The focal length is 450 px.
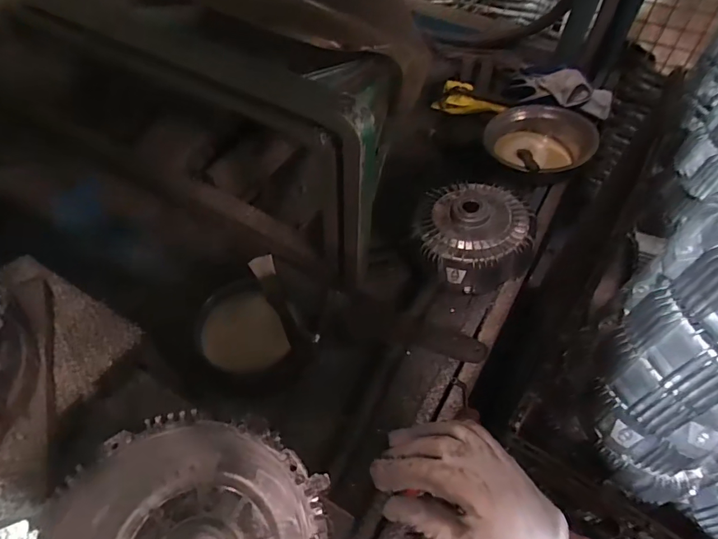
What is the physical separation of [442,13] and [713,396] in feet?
3.519

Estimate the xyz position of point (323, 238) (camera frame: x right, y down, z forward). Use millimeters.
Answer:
(-43, -38, 544)

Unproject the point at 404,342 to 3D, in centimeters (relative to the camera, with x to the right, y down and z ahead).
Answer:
(6.5, 10.4, 64.4)

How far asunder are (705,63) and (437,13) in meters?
0.605

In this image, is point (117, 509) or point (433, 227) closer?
point (117, 509)

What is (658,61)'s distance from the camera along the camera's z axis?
121.5 centimetres

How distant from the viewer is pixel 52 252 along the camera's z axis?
77.4 cm

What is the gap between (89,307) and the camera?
0.456m

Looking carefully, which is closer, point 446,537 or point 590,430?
point 446,537

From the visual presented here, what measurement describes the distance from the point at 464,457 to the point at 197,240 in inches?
21.61

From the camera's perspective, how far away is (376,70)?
534 mm

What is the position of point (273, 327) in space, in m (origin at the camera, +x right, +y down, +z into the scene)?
(-0.111, 0.076, 0.586)

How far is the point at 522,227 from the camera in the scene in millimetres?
659

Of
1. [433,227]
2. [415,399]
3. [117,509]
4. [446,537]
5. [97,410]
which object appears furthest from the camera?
[433,227]

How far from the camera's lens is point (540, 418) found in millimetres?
628

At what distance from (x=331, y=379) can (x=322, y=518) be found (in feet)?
1.030

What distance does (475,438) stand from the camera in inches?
12.93

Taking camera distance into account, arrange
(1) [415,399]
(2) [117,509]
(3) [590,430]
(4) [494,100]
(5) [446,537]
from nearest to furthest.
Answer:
1. (5) [446,537]
2. (2) [117,509]
3. (3) [590,430]
4. (1) [415,399]
5. (4) [494,100]

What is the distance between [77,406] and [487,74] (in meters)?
0.967

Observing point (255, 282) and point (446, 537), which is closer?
point (446, 537)

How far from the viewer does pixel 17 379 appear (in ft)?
1.212

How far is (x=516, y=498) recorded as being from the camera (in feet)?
0.945

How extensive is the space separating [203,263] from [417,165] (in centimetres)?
41.3
